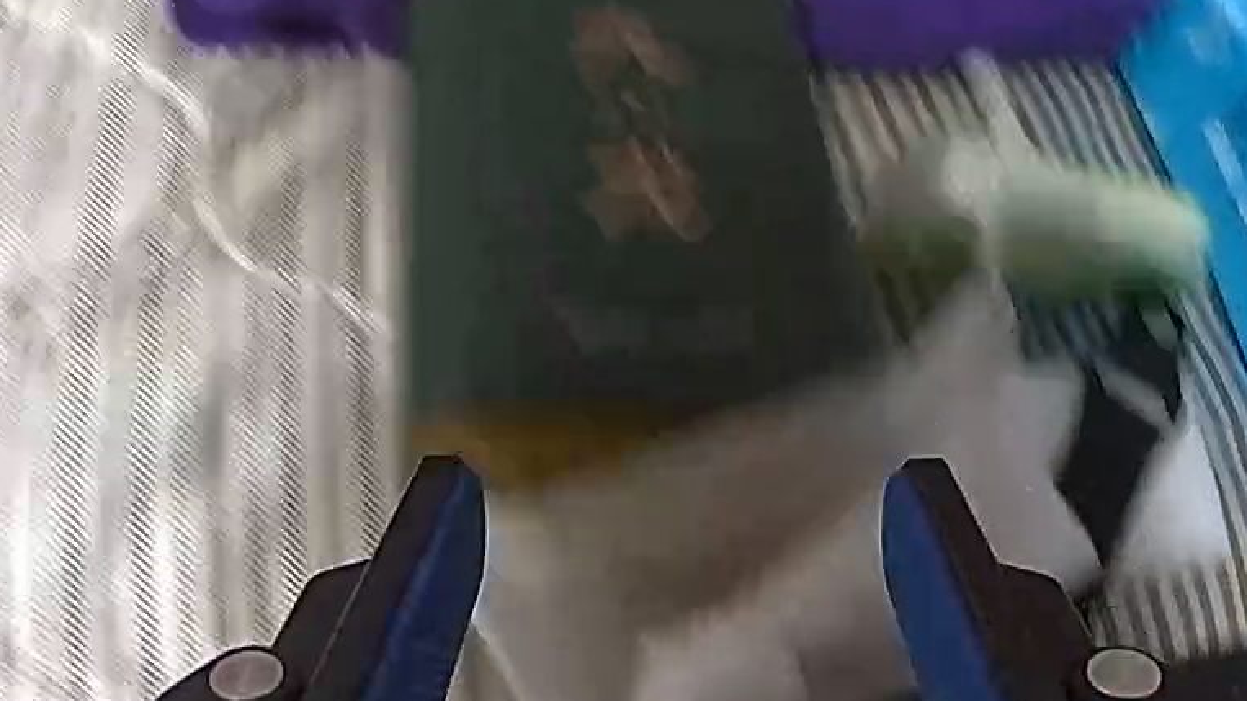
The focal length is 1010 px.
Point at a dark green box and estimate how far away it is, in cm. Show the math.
Pixel: (620, 169)
Opposite edges: (405, 188), (837, 183)
Size in pixels = sqrt((837 - 405)^2 + (188 - 183)^2) = 432 px
Physical size: about 7.5 cm
Depth = focal length * physical size / size in pixels = 1010 * 7.5 / 432 = 17.5 cm
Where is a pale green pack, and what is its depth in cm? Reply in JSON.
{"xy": [1076, 226], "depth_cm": 20.7}
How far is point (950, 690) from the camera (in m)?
0.082
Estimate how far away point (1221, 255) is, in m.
0.266
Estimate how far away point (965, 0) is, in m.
0.264
